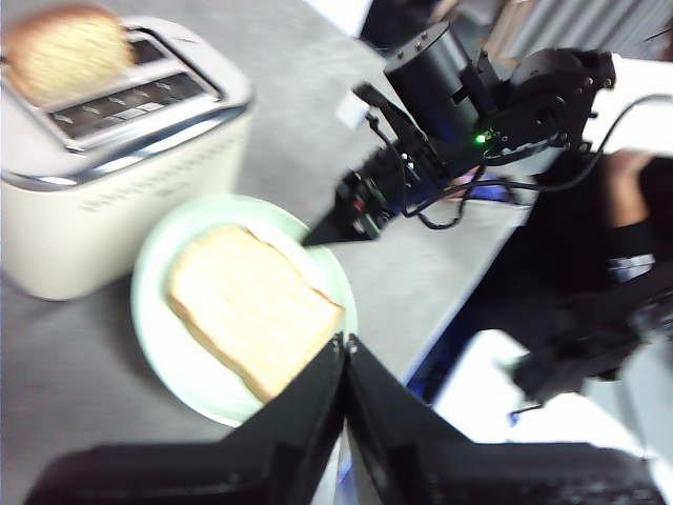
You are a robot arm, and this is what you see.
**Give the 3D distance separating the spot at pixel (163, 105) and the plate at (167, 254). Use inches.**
Approximately 5.2 inches

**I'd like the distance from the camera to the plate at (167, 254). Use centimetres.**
Approximately 44.1 centimetres

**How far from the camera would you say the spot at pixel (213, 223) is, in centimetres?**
Approximately 47.5 centimetres

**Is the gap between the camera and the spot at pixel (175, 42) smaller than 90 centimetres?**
Yep

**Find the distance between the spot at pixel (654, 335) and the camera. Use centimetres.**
Approximately 44.5 centimetres

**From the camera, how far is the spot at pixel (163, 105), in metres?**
Approximately 0.415 metres

